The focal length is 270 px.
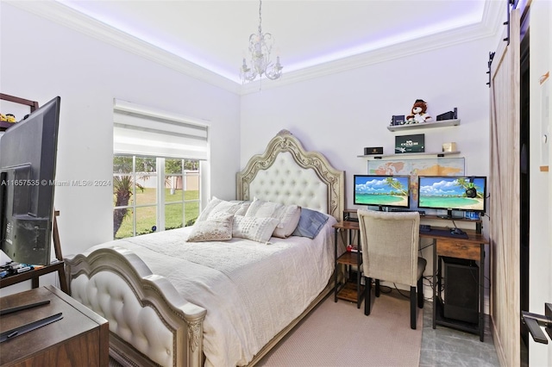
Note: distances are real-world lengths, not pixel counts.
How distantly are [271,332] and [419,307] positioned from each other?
1641mm

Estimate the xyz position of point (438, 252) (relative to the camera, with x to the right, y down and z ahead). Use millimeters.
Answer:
(1369, 585, 2242)

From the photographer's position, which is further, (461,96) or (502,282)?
(461,96)

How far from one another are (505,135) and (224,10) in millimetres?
2380

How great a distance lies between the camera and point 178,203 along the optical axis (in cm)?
337

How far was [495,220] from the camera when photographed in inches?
84.6

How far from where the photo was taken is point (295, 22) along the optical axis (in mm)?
2541

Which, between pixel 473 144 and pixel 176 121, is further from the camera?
pixel 176 121

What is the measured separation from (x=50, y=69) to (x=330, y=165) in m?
2.85

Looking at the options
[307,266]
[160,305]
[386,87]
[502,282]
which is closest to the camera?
[160,305]

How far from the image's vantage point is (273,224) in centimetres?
269

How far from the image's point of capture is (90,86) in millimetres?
2424

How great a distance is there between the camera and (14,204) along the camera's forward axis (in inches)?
33.6

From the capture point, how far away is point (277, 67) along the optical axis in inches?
83.0

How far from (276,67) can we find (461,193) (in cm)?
202

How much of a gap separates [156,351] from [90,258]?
94cm

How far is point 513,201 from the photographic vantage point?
1544mm

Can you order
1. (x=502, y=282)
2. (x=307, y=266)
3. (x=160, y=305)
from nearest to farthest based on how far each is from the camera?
(x=160, y=305), (x=502, y=282), (x=307, y=266)

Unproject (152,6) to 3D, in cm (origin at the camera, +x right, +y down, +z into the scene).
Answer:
(-106, -152, 228)

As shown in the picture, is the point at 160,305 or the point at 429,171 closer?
the point at 160,305

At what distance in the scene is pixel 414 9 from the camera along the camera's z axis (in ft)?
7.78

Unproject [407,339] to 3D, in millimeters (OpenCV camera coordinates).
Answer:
(1055, 1248, 2135)

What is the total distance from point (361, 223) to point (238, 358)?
1464 mm
